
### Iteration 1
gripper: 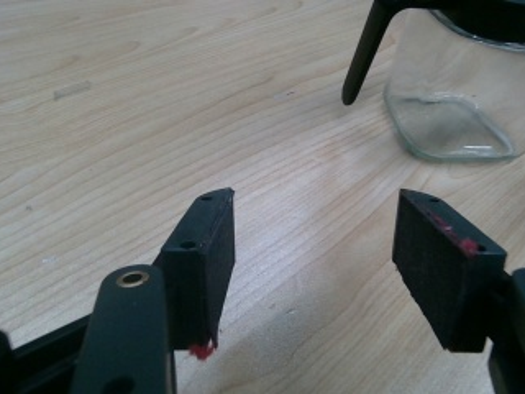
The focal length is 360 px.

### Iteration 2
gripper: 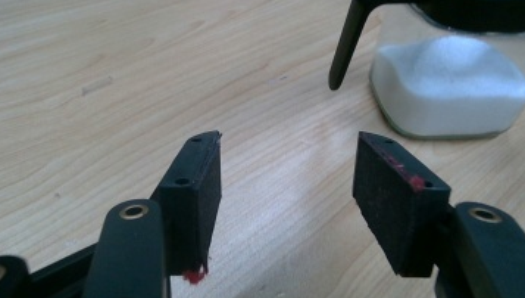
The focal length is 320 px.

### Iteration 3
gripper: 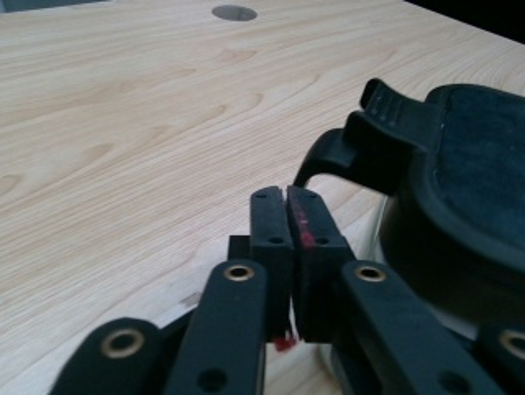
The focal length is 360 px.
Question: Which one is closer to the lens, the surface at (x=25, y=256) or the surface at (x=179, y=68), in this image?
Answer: surface at (x=25, y=256)

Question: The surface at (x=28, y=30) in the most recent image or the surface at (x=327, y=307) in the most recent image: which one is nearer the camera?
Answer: surface at (x=327, y=307) in the most recent image

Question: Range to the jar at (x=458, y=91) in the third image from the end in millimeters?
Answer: 162

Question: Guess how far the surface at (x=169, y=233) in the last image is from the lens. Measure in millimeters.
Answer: 167

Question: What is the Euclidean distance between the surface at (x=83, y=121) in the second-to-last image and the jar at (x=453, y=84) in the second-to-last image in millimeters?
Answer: 212

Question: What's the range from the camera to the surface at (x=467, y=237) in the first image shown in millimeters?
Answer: 72

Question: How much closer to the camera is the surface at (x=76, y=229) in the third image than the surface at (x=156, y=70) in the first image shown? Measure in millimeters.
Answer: 77

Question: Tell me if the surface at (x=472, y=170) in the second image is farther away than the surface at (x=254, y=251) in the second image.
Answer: yes

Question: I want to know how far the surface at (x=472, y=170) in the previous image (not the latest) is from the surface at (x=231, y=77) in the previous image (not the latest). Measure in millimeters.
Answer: 158

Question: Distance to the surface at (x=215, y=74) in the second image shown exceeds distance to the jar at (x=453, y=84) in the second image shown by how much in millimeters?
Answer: 68

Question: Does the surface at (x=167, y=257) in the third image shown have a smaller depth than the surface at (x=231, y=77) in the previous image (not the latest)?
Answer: yes

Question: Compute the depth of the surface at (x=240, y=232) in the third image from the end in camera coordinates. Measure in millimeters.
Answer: 152

